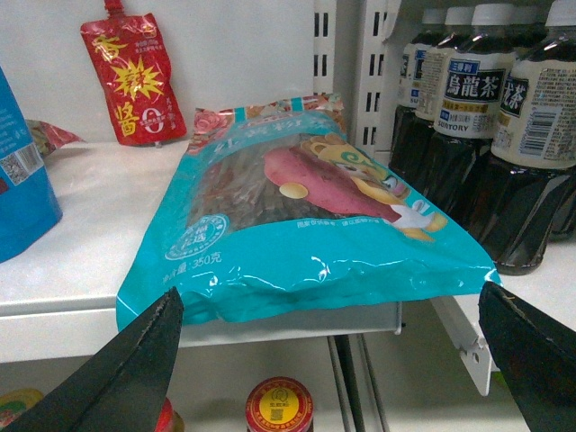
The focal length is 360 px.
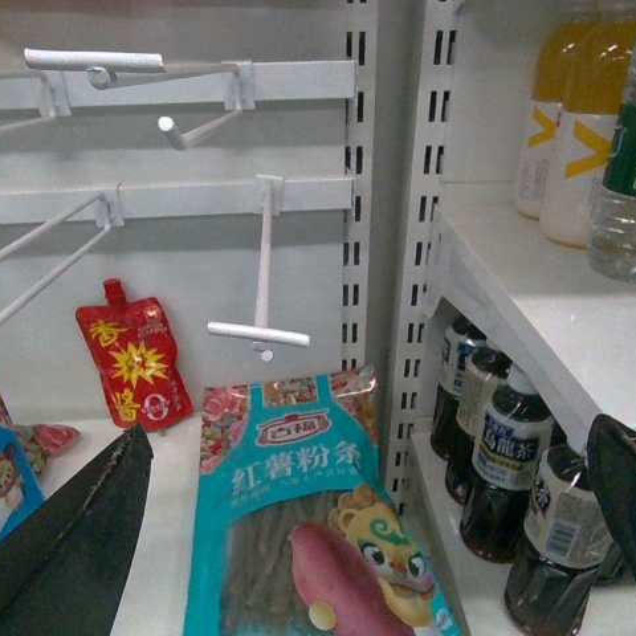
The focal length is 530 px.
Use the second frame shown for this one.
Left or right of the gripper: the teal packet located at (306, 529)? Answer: Relative to the gripper, the teal packet located at (306, 529) is on the left.
